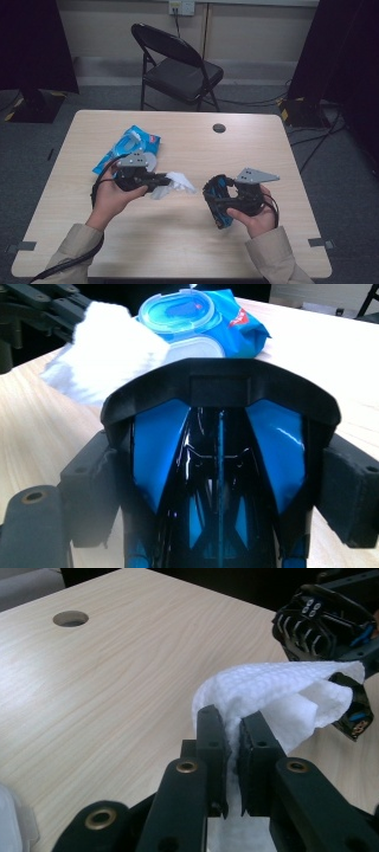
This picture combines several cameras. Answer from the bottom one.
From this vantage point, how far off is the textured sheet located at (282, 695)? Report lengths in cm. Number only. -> 10.4
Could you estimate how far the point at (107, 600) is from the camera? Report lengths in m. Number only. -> 0.442
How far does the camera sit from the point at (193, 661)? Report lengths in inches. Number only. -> 13.7
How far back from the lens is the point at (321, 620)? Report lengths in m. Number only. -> 0.158
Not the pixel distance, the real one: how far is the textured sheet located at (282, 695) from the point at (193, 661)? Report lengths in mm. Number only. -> 254
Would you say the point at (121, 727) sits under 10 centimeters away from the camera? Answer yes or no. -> no
